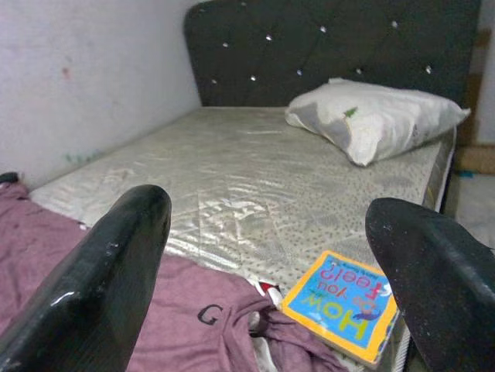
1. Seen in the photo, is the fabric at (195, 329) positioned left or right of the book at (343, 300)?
Left
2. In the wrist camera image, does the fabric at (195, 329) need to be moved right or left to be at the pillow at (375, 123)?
Right
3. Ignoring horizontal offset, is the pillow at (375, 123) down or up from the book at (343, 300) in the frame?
Up
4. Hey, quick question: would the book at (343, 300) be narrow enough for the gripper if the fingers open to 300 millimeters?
Yes
